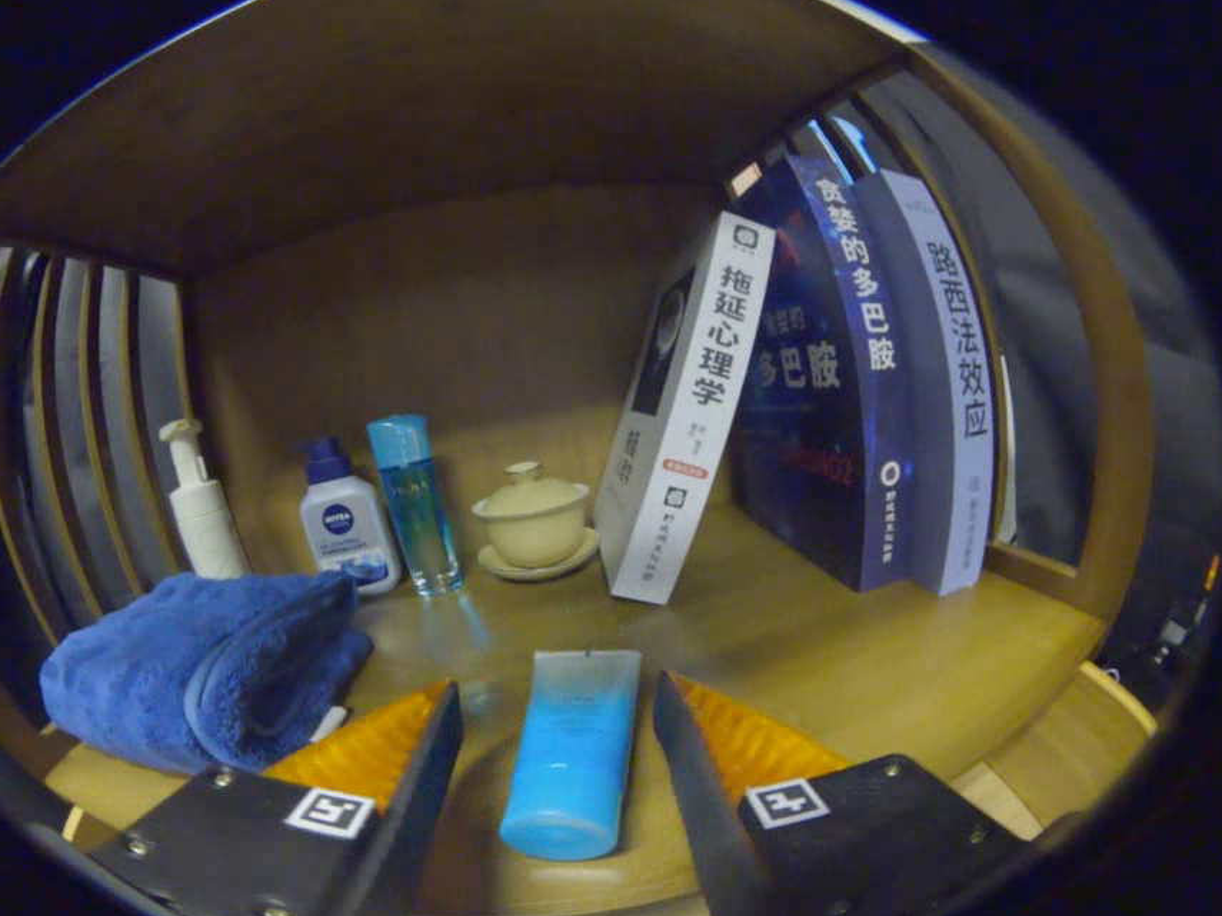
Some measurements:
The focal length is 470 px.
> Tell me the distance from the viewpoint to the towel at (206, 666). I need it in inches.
Depth: 4.8 in.
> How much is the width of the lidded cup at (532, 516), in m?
Close to 0.069 m.
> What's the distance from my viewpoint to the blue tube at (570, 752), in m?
0.113 m, roughly.
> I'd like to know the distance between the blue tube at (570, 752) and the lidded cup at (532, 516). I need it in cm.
18.8 cm or so.
